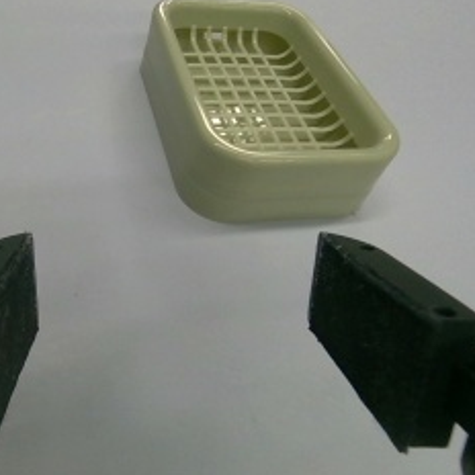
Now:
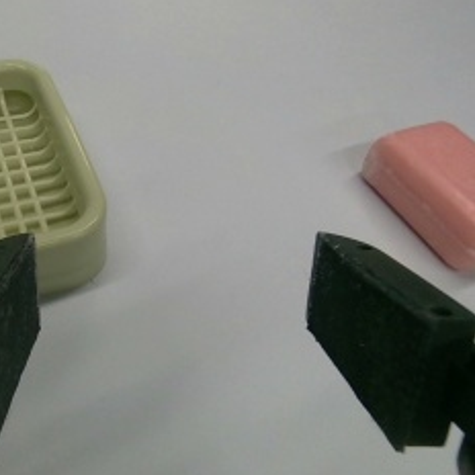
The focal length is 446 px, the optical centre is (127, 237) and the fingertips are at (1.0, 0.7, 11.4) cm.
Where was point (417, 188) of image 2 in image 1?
out of view
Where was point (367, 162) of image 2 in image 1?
out of view
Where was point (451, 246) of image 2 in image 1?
out of view
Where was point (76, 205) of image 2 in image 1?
[354, 138]
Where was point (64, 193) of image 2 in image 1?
[335, 127]
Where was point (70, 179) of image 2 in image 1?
[346, 113]
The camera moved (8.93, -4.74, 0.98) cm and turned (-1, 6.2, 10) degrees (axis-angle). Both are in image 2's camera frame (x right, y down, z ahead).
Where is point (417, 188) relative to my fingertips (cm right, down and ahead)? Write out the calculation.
Match in image 1: out of view, so can't triangulate
Estimated depth ~ 21.6 cm
Right of the camera ~ 14.2 cm
Down from the camera ~ -2.4 cm
Offset = (right, down, depth) - fingertips = (14.2, -2.4, 21.6) - (1.0, 0.7, 11.4) = (13.2, -3.1, 10.2) cm
Would closing now pinch that exact spot? no
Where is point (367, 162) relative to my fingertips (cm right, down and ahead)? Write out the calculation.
Match in image 1: out of view, so can't triangulate
Estimated depth ~ 23.8 cm
Right of the camera = (x - centre x) * depth / focal length = (367 - 127) * 23.8 / 446 = 12.8 cm
Down from the camera = (y - centre y) * depth / focal length = (162 - 237) * 23.8 / 446 = -4.0 cm
Offset = (right, down, depth) - fingertips = (12.8, -4.0, 23.8) - (1.0, 0.7, 11.4) = (11.8, -4.7, 12.4) cm
Would closing now pinch that exact spot? no
